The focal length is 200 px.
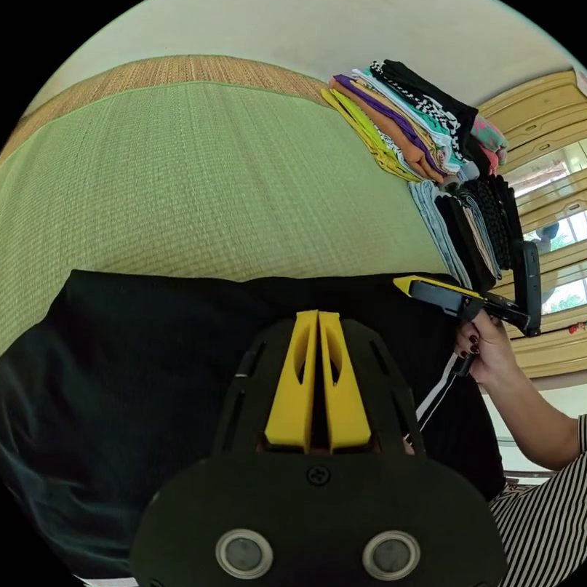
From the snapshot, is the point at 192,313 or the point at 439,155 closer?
the point at 192,313

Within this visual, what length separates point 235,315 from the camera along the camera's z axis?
189mm

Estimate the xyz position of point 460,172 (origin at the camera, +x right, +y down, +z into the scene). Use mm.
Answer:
(734, -598, 652)

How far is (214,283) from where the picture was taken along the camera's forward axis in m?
0.19

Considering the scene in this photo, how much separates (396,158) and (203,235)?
1.904 ft

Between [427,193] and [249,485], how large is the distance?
0.71 meters

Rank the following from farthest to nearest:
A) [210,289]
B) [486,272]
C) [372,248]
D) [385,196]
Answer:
1. [486,272]
2. [385,196]
3. [372,248]
4. [210,289]

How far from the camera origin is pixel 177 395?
0.494ft

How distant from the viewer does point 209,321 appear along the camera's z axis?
0.584ft

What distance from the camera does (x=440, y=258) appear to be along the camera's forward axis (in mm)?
492

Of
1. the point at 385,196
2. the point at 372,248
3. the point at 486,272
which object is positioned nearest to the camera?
the point at 372,248

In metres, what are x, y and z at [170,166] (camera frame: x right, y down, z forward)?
(-0.175, -0.181, 0.233)

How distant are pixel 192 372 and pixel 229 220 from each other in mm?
183

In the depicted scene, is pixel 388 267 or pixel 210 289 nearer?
pixel 210 289

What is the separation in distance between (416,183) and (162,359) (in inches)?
28.54

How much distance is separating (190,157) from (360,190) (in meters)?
0.33

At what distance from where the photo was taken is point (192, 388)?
0.16m

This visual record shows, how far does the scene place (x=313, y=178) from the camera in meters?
0.34

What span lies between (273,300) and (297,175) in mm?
244

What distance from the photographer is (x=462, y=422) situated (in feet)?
0.88

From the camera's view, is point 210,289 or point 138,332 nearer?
point 138,332

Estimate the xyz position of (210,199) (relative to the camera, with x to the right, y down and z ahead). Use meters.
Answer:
(-0.109, -0.124, 0.246)

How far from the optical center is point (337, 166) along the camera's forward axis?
0.39 meters
